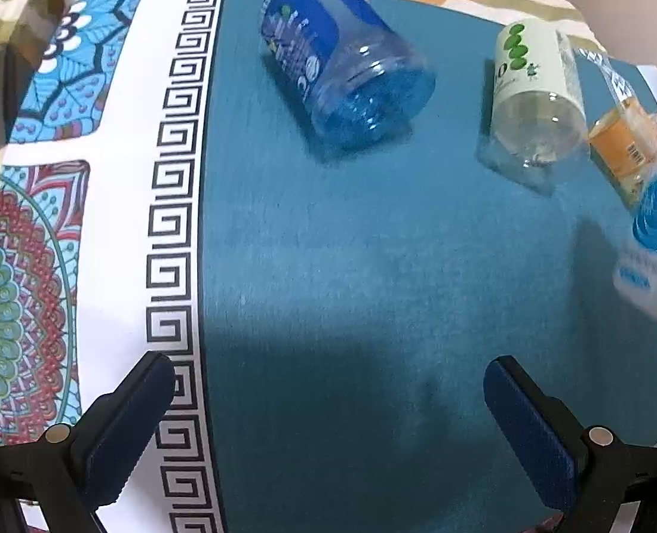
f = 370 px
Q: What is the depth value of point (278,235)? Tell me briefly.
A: The camera depth at point (278,235) is 0.175 m.
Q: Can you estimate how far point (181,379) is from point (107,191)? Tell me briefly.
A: The Euclidean distance from point (107,191) to point (181,379) measures 0.101 m.
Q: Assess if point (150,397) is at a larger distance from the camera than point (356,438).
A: No.
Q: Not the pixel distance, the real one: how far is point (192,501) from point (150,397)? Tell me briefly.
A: Straight-line distance, point (192,501) to point (150,397): 0.088 m.
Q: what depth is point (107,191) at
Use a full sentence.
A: The estimated depth of point (107,191) from the camera is 0.162 m.
